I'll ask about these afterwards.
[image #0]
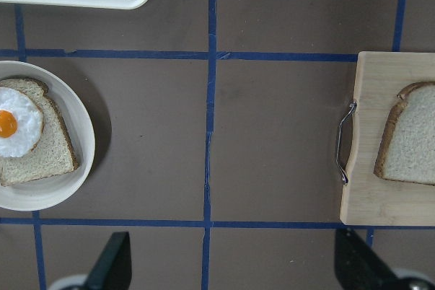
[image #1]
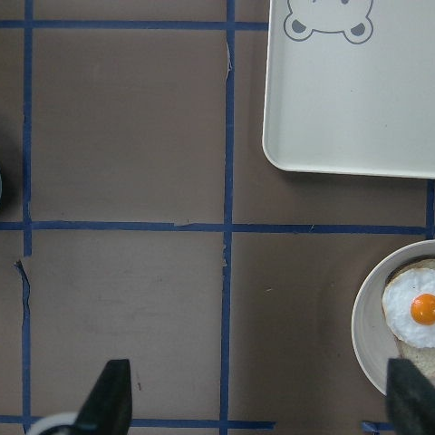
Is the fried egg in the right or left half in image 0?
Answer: left
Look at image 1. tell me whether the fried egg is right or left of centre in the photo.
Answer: right
